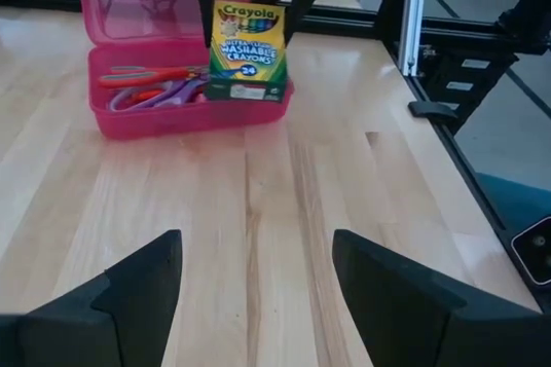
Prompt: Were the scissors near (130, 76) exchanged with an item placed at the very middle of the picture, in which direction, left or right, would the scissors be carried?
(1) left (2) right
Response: 2

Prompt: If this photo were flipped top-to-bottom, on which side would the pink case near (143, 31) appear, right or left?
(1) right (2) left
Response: 2

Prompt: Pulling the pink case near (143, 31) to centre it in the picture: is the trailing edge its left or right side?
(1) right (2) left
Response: 2

